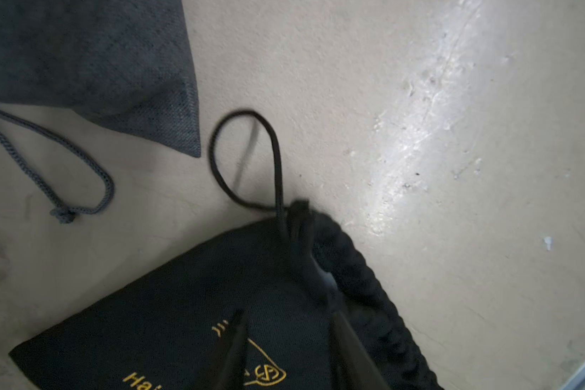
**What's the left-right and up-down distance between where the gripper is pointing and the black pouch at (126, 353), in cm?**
Left 11.1 cm, down 7.7 cm

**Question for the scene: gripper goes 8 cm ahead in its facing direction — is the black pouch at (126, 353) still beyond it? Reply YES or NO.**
NO

